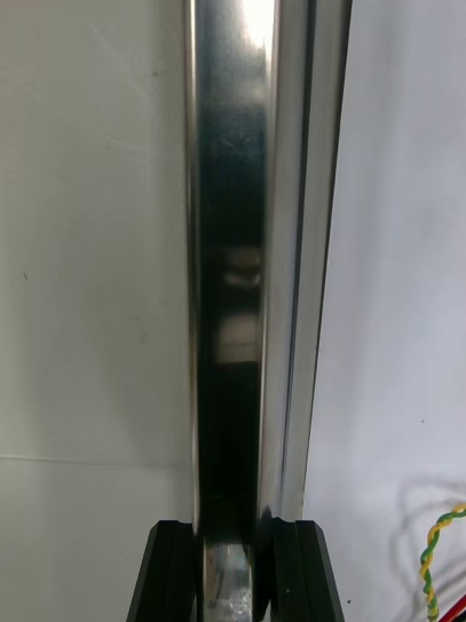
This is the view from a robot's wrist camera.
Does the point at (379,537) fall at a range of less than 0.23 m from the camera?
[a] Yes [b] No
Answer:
a
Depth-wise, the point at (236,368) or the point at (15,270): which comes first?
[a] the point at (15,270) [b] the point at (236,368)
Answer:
b
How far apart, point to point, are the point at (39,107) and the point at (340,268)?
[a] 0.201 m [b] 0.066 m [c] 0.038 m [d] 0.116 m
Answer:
b
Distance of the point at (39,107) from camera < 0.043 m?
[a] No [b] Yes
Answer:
a
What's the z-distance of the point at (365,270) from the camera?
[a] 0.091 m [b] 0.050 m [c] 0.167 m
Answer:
a
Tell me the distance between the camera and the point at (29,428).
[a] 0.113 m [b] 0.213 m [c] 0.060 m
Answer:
a
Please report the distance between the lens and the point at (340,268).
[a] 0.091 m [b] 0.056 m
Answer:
a
